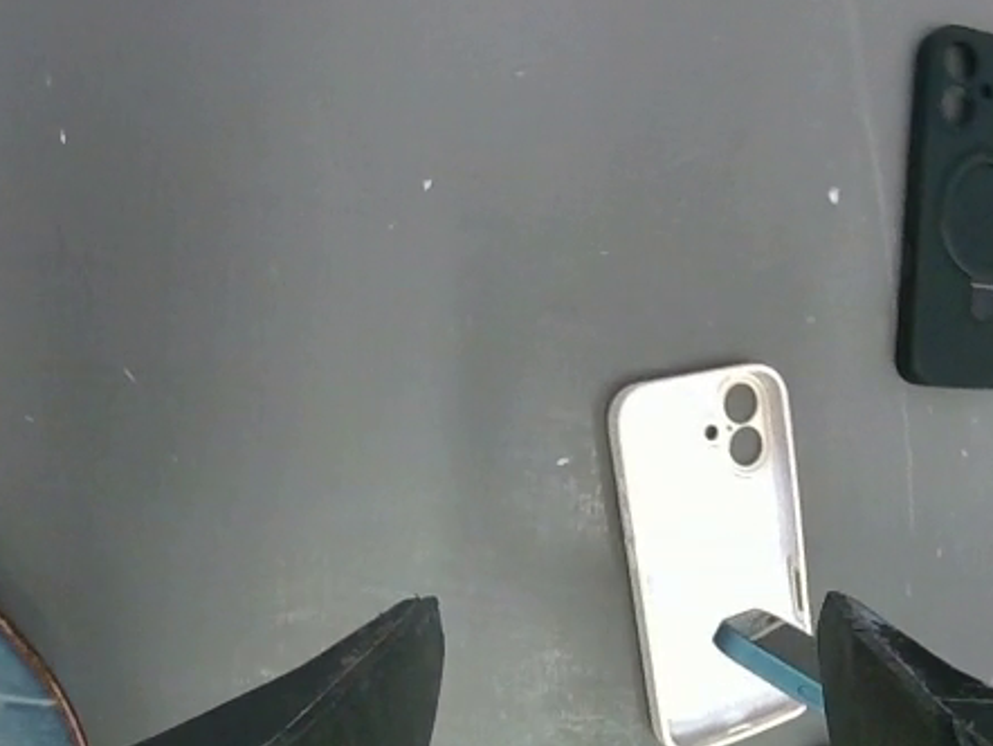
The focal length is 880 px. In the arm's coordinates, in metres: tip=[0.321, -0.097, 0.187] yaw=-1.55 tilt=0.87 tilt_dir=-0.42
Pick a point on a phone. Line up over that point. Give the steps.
Phone: pixel (769, 657)
Spot straight below the gripper: (408, 511)
Offset right in the image: about 0.081 m
Offset up in the image: about -0.037 m
Image right, in the arm's axes = (cos(yaw), sin(yaw)) = (cos(-1.55), sin(-1.55)) = (0.021, -1.000)
Image up, in the arm's axes = (-sin(yaw), cos(yaw)) = (1.000, 0.021)
Move = offset right * image right + offset up * image up = 0.081 * (0.021, -1.000) + (-0.037) * (1.000, 0.021) = (-0.035, -0.082) m
Target = tip + move = (0.321, -0.097) + (-0.035, -0.082) = (0.286, -0.179) m
Distance to move = sqrt((-0.035)^2 + (-0.082)^2) = 0.089 m
Lined up before the move (within 0.02 m)? 0.089 >= 0.02, so no
